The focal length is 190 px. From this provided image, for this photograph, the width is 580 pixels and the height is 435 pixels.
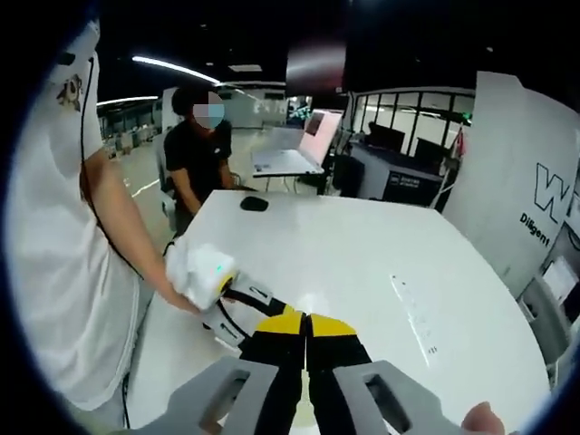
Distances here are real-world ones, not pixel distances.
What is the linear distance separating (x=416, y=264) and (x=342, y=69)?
628mm

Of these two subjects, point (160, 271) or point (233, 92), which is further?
point (233, 92)

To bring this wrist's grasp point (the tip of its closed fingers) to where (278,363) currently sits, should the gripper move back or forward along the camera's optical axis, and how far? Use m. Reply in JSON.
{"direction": "back", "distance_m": 0.067}

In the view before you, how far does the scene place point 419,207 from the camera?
3.070 feet

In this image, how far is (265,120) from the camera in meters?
4.732

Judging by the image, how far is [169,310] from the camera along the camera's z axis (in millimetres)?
294

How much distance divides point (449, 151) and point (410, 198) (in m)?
0.919

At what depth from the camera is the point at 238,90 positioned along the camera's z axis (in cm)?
430.6

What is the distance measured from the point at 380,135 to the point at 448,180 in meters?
1.243

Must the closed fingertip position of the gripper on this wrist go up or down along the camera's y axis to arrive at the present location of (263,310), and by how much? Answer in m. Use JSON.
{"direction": "down", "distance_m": 0.063}

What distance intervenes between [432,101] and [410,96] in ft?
2.377

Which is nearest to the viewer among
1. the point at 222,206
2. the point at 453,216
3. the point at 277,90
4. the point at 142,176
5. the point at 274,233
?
the point at 274,233

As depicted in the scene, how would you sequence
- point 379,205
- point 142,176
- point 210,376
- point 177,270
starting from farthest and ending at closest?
point 142,176 > point 379,205 > point 177,270 > point 210,376

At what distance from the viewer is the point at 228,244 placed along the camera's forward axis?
0.495 metres

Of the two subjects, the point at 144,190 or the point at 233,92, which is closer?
the point at 144,190

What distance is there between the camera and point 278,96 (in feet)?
14.316

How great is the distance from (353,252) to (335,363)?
49.8 centimetres

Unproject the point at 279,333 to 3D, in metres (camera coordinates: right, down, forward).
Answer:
(-0.010, 0.054, 0.084)

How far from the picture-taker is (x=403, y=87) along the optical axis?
3162 millimetres

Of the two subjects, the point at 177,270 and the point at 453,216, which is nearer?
the point at 177,270

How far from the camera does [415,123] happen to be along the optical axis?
326.6cm

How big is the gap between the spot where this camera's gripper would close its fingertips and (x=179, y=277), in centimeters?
13.9

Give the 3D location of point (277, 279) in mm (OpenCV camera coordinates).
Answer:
(-50, 123, 421)

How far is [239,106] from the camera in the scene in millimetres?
4542

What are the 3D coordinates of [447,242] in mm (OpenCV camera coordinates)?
(652, 75, 664)

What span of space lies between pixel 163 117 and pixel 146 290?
6738mm

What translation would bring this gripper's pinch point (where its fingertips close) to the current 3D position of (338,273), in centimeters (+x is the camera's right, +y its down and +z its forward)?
(8.5, 6.4, 33.4)
